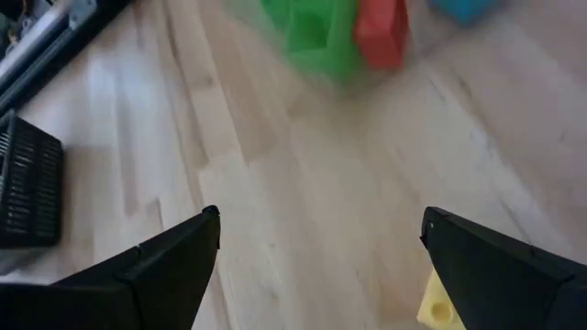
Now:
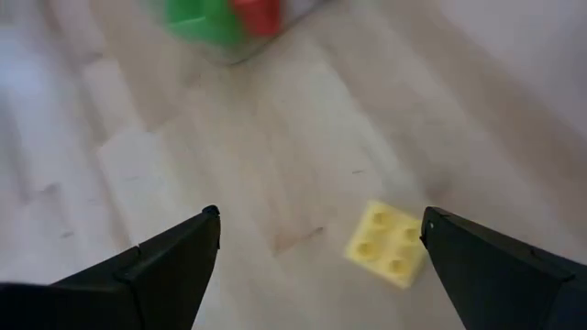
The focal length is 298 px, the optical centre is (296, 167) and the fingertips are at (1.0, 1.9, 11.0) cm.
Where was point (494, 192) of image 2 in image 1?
out of view
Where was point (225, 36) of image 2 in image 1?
[342, 68]
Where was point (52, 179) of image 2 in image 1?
[155, 195]
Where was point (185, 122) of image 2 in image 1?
[286, 151]
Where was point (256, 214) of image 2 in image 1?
[355, 264]
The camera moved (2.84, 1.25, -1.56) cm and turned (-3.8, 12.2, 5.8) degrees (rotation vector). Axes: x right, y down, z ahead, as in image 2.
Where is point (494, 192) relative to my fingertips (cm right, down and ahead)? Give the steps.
In image 1: out of view, so can't triangulate
Depth by eye ~ 14.8 cm
Right of the camera ~ 10.0 cm
Down from the camera ~ 1.3 cm
From the fingertips = (right, down, depth) - fingertips = (10.0, 1.3, 14.8) - (1.0, 1.9, 11.0) = (9.0, -0.6, 3.8) cm
Between the fingers? no
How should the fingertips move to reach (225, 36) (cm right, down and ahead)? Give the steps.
In image 1: (342, 68)
Lens distortion: small
Without the rotation = (342, 68) rotated by (3.8, -12.2, -5.8) degrees = (267, 45)
Shift in x = 267 - 225 = 42 px
Pixels from centre = 267 - 296 = -29 px
Depth = (focal length * move right - pixels from centre * move ahead) / shift = (298 * 2.84 - (-29) * (-1.56)) / 42 = (846.32 - 45.24) / 42 = 801.08 / 42 = 19.1 cm
Right of the camera = (x - centre x) * depth / focal length = (225 - 296) * 19.1 / 298 = -4.6 cm
Down from the camera = (y - centre y) * depth / focal length = (36 - 167) * 19.1 / 298 = -8.4 cm
From the fingertips = (right, down, depth) - fingertips = (-4.6, -8.4, 19.1) - (1.0, 1.9, 11.0) = (-5.6, -10.3, 8.1) cm
Between the fingers? no
